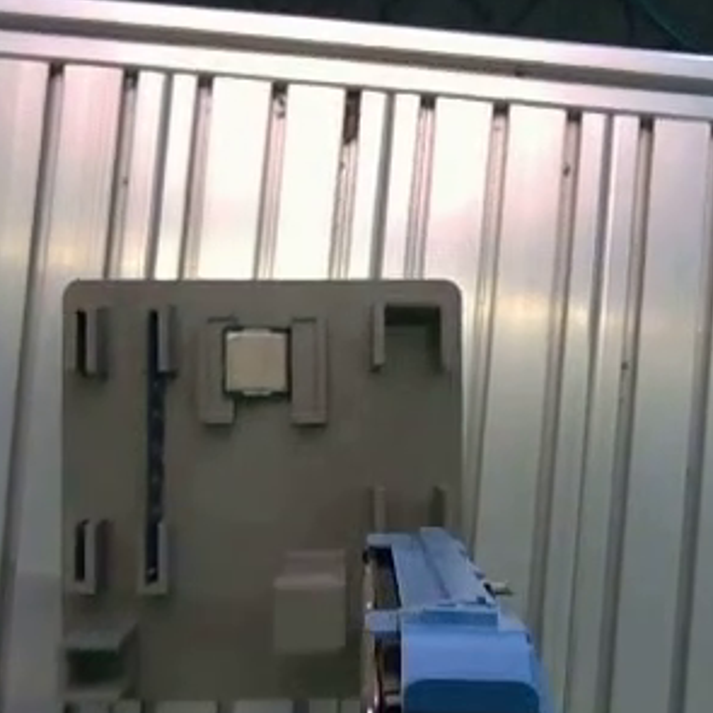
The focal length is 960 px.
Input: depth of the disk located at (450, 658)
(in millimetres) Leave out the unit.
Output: 129
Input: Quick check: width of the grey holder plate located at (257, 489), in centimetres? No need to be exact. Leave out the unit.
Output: 20
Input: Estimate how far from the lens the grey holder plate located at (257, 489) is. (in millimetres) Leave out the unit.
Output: 499
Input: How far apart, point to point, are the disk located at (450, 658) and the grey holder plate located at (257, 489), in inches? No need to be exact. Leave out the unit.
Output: 15
